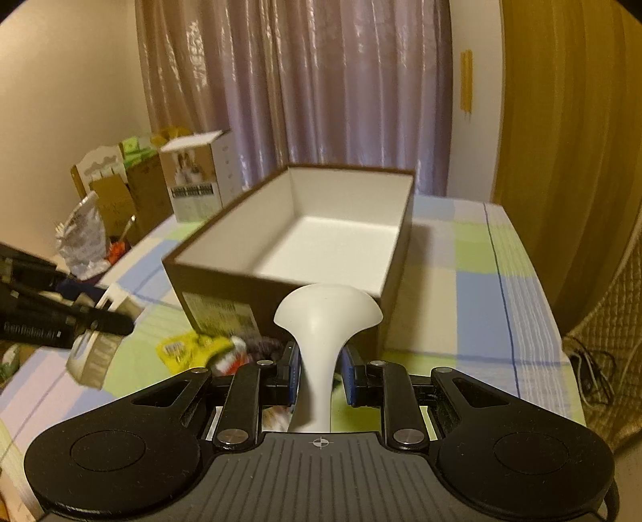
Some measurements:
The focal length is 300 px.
Measured from the camera, the spot at <547, 117> sits behind the spot at <110, 383> by 14.2 cm.
Checking the spot at <238, 54> against the spot at <93, 234>, the one with less depth is the spot at <93, 234>.
The camera depth at the spot at <513, 308> is 35.6 cm.
Measured from the camera, the closer of the spot at <490, 345> and the spot at <226, 155> is the spot at <490, 345>.
The 3D distance between the spot at <93, 234> and the spot at <238, 54> comes to 113.7 cm.
The distance separating the spot at <513, 308> and the spot at <547, 117> is roughly 46.5 cm.
